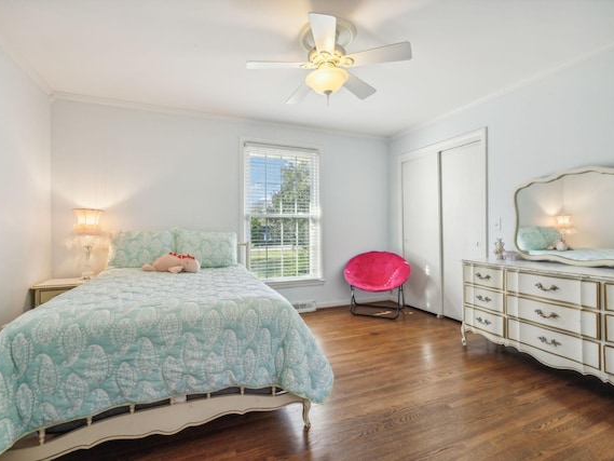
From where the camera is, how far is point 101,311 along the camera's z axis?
1.32 metres

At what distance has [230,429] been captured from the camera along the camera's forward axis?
5.31ft

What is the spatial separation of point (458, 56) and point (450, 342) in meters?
2.55

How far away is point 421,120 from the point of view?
152 inches

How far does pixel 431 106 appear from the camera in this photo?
3417 mm

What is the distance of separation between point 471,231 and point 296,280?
2.20 meters

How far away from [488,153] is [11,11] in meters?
4.09

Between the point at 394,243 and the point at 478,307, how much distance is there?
1839mm

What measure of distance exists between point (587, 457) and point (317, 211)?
324 cm

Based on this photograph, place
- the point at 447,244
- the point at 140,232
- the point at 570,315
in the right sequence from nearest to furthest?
the point at 570,315 < the point at 140,232 < the point at 447,244

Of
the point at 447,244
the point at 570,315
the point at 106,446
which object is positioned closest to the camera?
the point at 106,446

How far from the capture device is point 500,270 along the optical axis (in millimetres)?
2549

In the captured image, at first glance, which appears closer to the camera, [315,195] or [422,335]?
[422,335]

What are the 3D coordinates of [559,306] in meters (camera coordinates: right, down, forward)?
(1.79, 0.54, 2.15)

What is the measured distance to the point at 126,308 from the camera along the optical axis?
4.53 ft

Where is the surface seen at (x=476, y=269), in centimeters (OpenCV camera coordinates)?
(156, 36, 277)

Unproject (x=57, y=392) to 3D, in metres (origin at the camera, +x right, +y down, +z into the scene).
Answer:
(-1.03, 0.67, 1.18)

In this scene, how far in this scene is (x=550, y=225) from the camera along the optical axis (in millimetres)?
2617

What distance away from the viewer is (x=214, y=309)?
145cm

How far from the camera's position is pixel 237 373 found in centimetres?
145

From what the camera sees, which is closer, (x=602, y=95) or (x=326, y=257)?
(x=602, y=95)

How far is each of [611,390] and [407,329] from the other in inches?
61.1

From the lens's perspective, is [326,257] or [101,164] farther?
[326,257]
